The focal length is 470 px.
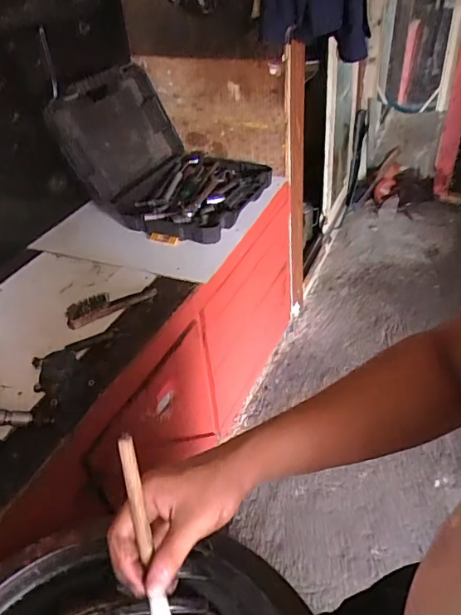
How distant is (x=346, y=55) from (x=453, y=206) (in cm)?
147.0

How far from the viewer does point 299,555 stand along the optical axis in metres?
1.310

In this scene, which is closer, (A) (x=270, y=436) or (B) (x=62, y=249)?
(A) (x=270, y=436)

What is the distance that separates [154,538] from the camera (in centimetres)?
38.3

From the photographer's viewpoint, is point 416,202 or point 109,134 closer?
point 109,134

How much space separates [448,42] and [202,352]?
1894 millimetres

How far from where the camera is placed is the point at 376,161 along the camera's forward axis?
2.732 meters

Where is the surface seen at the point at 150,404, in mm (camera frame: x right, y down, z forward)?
(-176, 215, 1038)

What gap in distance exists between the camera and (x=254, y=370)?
1.903 metres

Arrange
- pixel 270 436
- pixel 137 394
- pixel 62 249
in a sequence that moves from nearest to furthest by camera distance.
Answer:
pixel 270 436, pixel 137 394, pixel 62 249

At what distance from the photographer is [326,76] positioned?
1.873m

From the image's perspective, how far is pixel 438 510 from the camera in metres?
1.349

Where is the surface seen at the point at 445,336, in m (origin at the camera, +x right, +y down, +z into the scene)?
(0.185, 0.025, 0.406)

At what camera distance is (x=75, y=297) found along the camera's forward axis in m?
1.140

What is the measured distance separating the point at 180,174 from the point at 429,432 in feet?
4.125

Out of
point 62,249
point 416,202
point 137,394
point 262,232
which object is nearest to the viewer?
point 137,394

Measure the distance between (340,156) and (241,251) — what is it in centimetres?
125.6

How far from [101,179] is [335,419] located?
1160 mm

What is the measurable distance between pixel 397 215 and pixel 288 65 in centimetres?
133.6

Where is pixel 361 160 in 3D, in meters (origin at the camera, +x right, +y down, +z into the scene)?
(0.695, -0.778, 2.491)

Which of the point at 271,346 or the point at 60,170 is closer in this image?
the point at 60,170

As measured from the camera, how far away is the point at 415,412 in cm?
40.8

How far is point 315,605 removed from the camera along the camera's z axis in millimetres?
1174
